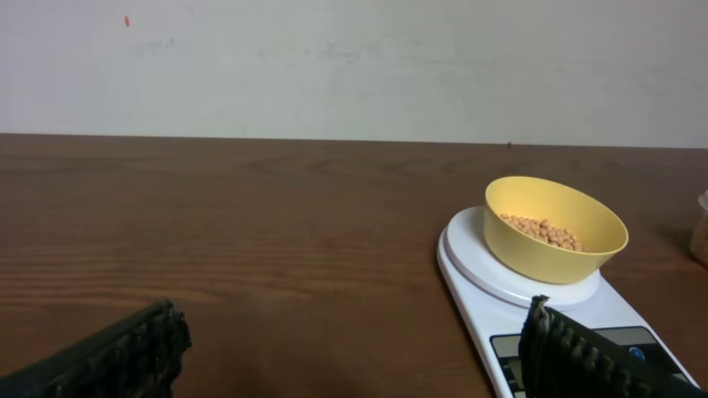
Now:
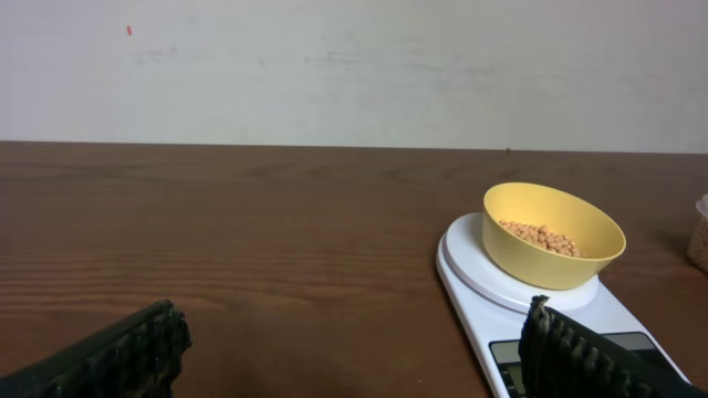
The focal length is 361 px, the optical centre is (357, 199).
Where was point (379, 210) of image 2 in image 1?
[380, 204]
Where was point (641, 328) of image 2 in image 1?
[642, 323]
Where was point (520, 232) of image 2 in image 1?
[521, 226]
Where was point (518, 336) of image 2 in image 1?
[518, 332]
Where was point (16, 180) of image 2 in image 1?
[14, 174]
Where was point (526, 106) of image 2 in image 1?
[527, 100]
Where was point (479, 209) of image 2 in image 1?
[481, 203]
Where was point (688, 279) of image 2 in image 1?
[690, 273]
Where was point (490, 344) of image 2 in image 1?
[491, 338]
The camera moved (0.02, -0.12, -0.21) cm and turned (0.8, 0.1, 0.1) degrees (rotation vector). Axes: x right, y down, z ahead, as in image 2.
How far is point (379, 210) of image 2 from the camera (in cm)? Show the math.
Match in image 1: (380, 204)
Lens distortion: small
Corrected for the turn = (380, 204) rotated by (-0.8, -0.1, -0.1) degrees = (379, 209)
Shift in y = 209 - 210 = -1 px, too small to triangulate
Depth by eye ≈ 45.9 cm
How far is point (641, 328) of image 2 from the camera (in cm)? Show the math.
Match in image 1: (642, 323)
Lens distortion: small
Corrected for the turn = (642, 323) rotated by (-0.8, -0.1, -0.1) degrees = (643, 328)
Shift in x = 643 - 641 = 2 px, too small to triangulate
Depth by eye ≈ 29.5 cm
